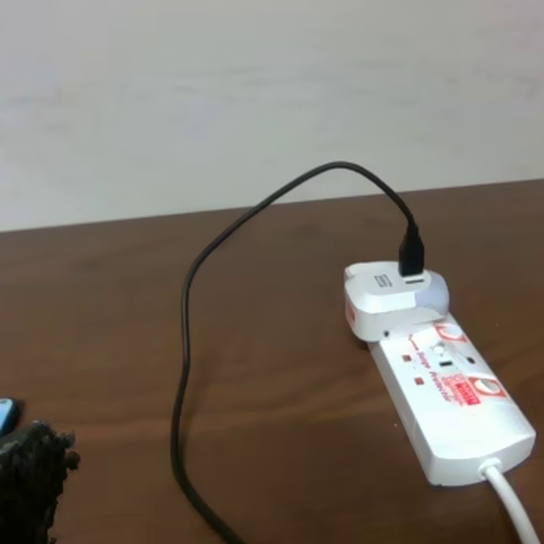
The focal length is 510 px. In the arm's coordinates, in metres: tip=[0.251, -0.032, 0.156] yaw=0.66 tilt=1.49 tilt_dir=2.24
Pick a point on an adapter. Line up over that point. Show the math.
Adapter: at (380, 297)
Where the gripper would land: below the image
Error right in the image ~ 0.042 m
Error up in the image ~ 0.228 m
Image right, in the arm's axes = (cos(yaw), sin(yaw)) = (cos(0.66), sin(0.66)) = (0.790, 0.613)
Image up, in the arm's axes = (-sin(yaw), cos(yaw)) = (-0.613, 0.790)
Move = error right * image right + error up * image up = 0.042 * (0.790, 0.613) + 0.228 * (-0.613, 0.790) = (-0.107, 0.206) m
Goal = tip + move = (0.251, -0.032) + (-0.107, 0.206) = (0.144, 0.174) m
Length of the move = sqrt((-0.107)**2 + 0.206**2) = 0.232 m
Lined up before the move (within 0.02 m)? 0.232 >= 0.02, so no
